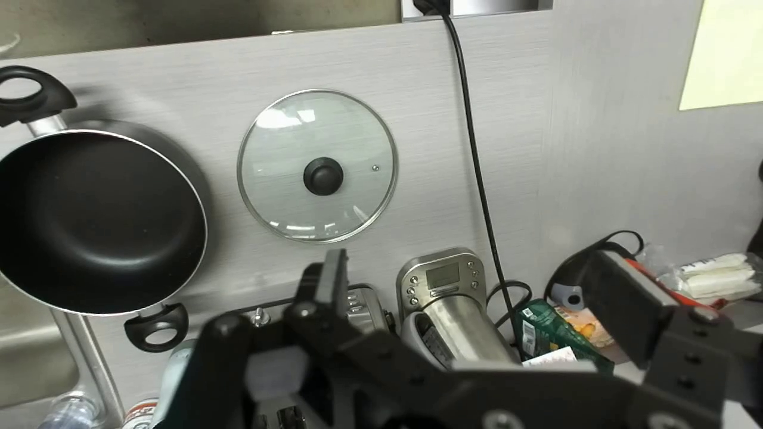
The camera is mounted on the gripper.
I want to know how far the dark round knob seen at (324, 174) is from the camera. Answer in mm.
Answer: 639 mm from the camera.
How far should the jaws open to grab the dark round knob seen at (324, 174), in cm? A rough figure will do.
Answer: Best guess: 6 cm.
